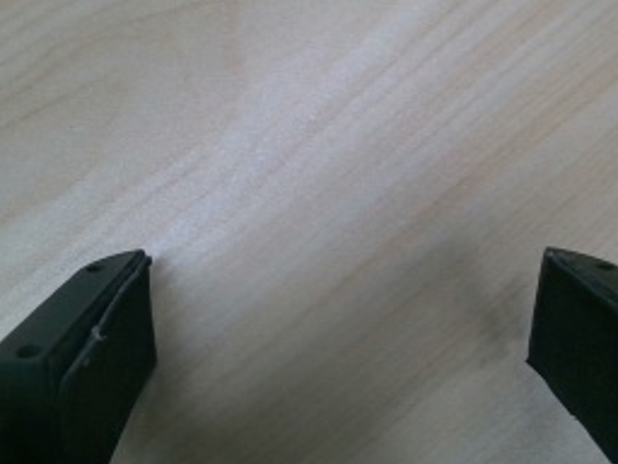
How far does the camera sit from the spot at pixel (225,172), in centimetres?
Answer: 10.8 centimetres.
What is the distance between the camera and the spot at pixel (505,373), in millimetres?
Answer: 109 millimetres.
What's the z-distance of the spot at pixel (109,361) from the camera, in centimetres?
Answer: 7.2 centimetres.
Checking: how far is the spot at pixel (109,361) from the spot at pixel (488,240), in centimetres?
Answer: 7.9 centimetres.
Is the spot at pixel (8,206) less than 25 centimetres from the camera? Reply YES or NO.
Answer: YES.
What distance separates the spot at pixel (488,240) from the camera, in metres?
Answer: 0.113 metres.
